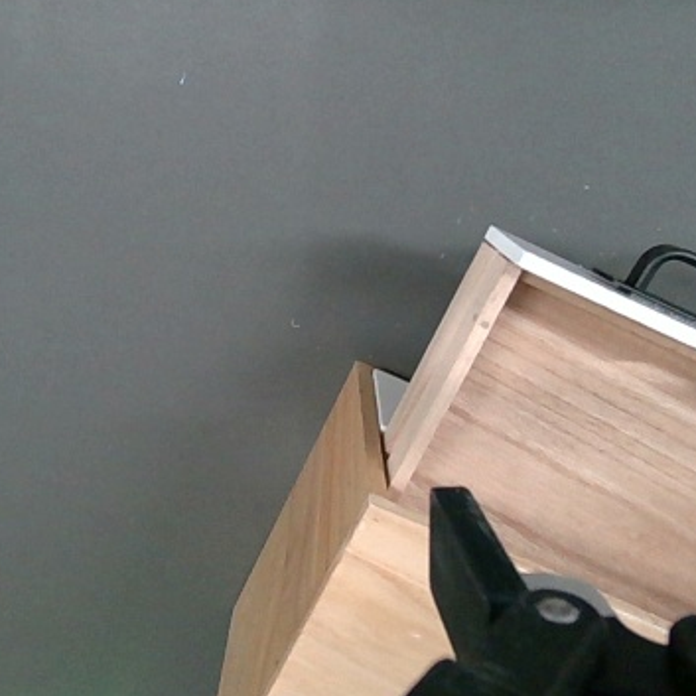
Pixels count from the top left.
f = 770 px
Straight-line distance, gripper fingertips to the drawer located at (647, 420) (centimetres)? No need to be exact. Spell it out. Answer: Thirty-nine centimetres.
